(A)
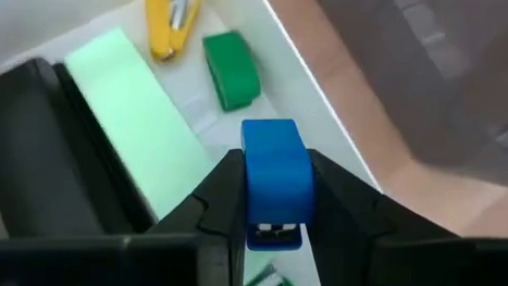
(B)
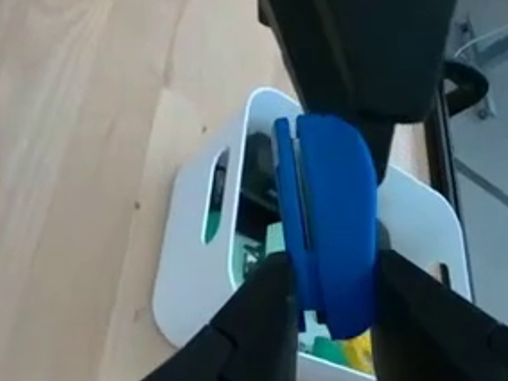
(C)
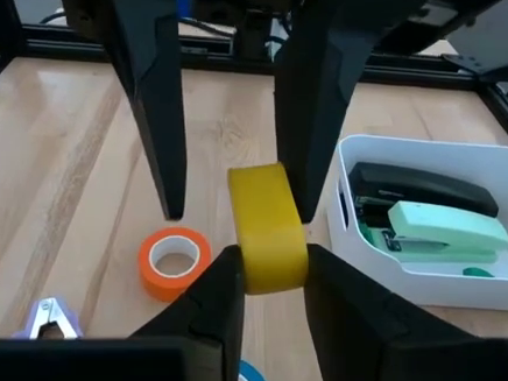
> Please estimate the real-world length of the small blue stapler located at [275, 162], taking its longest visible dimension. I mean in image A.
3.6 cm
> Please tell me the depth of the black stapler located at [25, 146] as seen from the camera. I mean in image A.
11.9 cm
